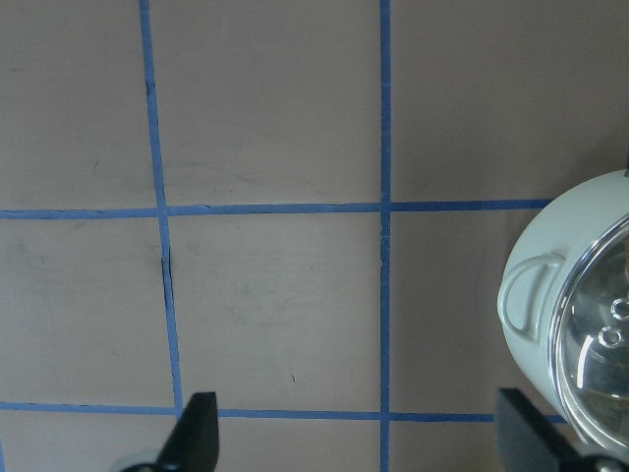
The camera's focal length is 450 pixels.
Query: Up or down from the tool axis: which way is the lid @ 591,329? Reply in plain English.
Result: To aim directly at the lid @ 591,329, the end effector must shift, in its own frame, down.
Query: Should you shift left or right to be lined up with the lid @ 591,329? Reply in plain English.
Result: The side of the gripper that the lid @ 591,329 is on is the right.
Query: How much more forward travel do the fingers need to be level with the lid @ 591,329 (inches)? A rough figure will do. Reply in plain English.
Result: The remaining forward travel before the fingers are even with the lid @ 591,329 is 10 in.
